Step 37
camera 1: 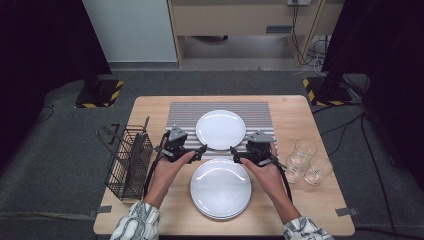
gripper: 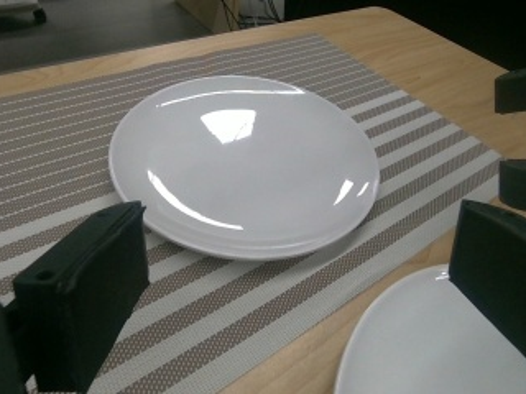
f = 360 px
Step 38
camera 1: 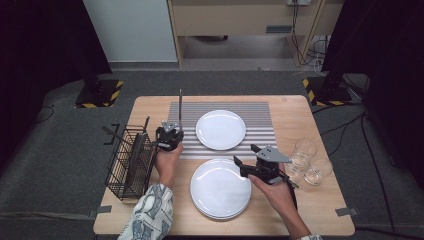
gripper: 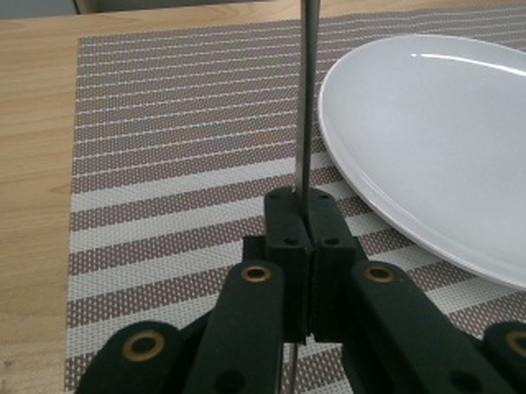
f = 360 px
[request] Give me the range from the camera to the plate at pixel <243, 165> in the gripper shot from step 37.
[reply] It's about 0.279 m away.
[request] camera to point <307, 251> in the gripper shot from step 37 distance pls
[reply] It's roughly 0.213 m from the lens.
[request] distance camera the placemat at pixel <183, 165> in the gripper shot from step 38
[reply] The placemat at pixel <183, 165> in the gripper shot from step 38 sits about 0.193 m away.
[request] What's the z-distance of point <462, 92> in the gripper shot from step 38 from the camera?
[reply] 0.242 m, roughly.
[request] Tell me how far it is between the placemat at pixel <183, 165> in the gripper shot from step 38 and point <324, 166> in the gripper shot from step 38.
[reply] Estimated: 0.078 m.
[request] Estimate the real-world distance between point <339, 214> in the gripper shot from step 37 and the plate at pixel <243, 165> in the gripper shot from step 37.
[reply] Roughly 0.084 m.
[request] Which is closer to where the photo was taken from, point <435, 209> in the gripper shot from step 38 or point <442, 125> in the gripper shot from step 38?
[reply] Point <435, 209> in the gripper shot from step 38 sits closer.
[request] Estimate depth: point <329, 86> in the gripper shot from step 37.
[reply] 0.381 m from the camera.
